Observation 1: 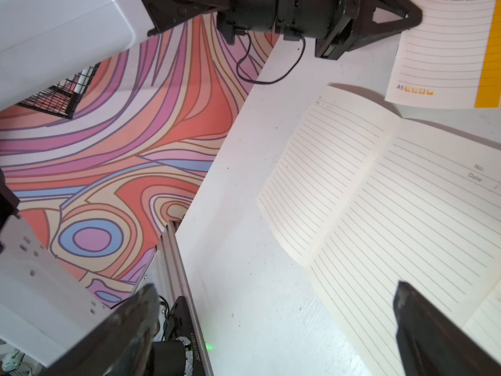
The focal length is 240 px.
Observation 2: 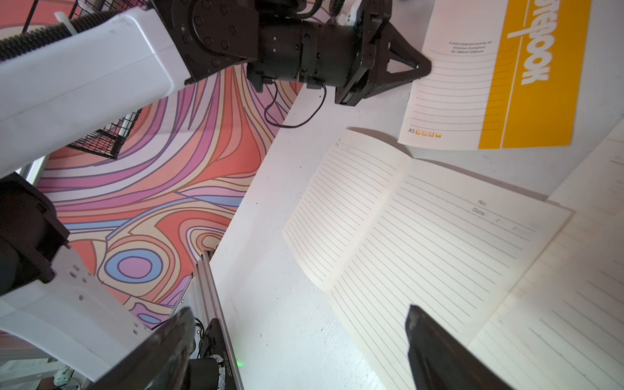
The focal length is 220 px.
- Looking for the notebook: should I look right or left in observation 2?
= right
